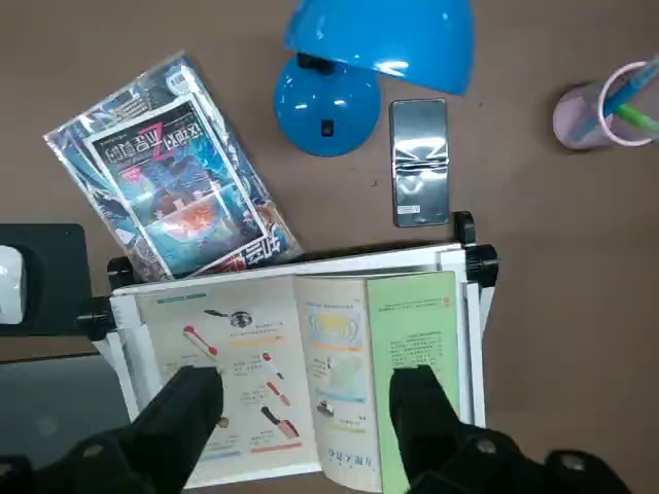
- I'd like to know the distance between the black phone seen at <418, 162> and the point at <163, 356>. (Unit: cm) Leave out the unit.
= 39.9
- Can you tell how far the black phone seen at <418, 162> is from the camera? (Unit: cm) Leave out the unit.
= 53.6
- distance from camera to the point at <426, 64>? (Unit: cm) Leave out the unit.
= 19.1
- Estimate depth: the point at <323, 371>. (Unit: cm) Leave out the unit.
= 42.9
